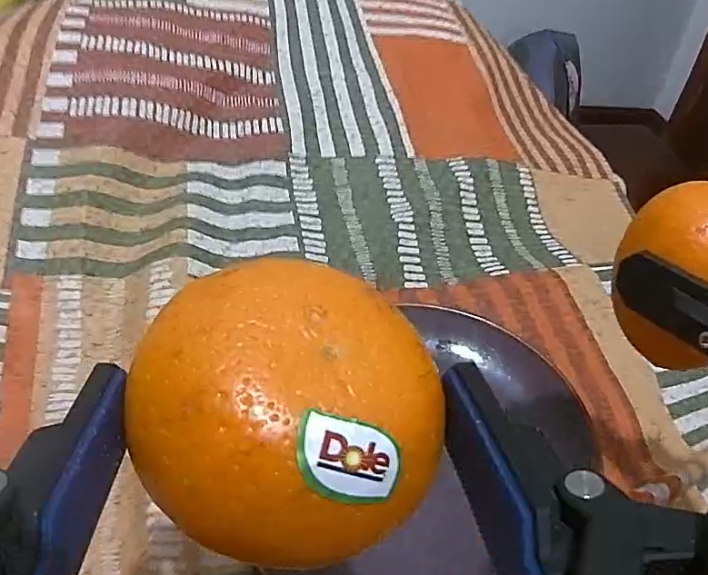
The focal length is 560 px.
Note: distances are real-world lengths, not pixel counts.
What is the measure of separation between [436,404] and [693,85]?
7.463 feet

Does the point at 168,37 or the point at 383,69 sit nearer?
the point at 168,37

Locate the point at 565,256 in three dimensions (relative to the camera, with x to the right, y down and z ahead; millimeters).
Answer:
(169, -21, 423)

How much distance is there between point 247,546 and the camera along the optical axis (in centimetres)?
9.0

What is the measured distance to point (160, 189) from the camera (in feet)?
1.212

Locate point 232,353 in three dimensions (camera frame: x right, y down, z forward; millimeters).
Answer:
(-20, 11, 93)

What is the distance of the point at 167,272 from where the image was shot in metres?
0.317

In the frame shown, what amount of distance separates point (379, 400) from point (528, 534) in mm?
35

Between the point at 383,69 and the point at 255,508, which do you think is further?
the point at 383,69

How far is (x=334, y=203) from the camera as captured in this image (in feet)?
1.318

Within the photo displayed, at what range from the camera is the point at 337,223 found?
15.40 inches

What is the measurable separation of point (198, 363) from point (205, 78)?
0.390m

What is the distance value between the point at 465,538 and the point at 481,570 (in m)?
0.019

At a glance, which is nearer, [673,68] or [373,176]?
[373,176]

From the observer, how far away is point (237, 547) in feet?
0.299

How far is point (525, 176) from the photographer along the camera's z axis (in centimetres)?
47.5

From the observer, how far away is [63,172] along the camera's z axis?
336 millimetres

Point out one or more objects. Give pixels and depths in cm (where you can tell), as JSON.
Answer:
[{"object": "Dole sticker", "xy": [350, 457], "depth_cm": 8.9}, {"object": "striped patchwork cloth", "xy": [197, 152], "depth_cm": 39.9}, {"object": "dark purple plate", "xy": [506, 397]}]
